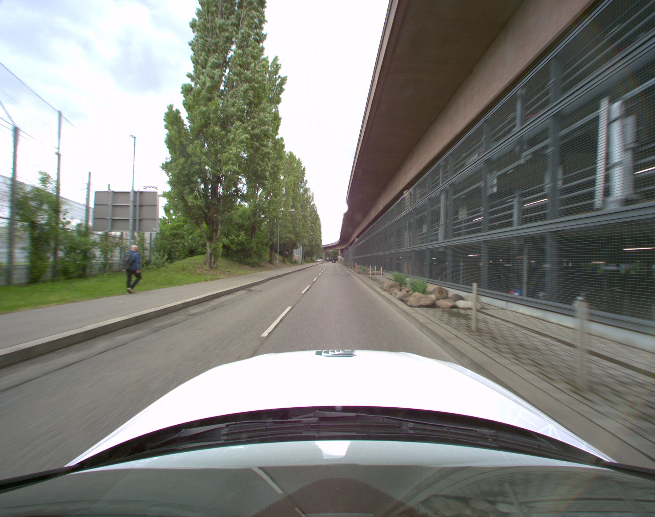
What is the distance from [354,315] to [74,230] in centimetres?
1591

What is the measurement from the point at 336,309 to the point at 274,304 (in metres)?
2.37

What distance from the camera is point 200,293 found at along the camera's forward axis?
9650mm

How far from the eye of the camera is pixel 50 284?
10233mm

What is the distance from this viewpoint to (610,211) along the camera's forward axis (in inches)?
169

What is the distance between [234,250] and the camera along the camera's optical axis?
29.1 meters

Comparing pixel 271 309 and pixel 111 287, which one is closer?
pixel 271 309

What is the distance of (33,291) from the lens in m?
8.50

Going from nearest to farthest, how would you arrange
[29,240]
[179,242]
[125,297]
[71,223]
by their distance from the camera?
1. [125,297]
2. [29,240]
3. [71,223]
4. [179,242]

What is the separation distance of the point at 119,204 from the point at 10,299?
17.1 feet

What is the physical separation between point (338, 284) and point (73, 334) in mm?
11298

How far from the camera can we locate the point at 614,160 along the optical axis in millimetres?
4342

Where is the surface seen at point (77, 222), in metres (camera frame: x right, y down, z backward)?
(-13.83, -1.83, -13.30)

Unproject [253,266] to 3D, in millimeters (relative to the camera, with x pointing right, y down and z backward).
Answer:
(-9368, 1176, -29323)

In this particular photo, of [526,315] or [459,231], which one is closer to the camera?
[526,315]

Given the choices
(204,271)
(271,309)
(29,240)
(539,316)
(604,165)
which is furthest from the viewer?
(204,271)

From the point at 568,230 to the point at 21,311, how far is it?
42.6 ft

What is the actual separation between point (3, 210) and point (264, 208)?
19.7m

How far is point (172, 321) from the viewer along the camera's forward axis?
6167 millimetres

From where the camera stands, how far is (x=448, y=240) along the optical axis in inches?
413

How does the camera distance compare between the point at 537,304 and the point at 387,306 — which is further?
the point at 387,306

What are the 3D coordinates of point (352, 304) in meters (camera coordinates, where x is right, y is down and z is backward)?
(0.70, 1.57, -8.26)

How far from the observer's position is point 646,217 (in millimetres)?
3787
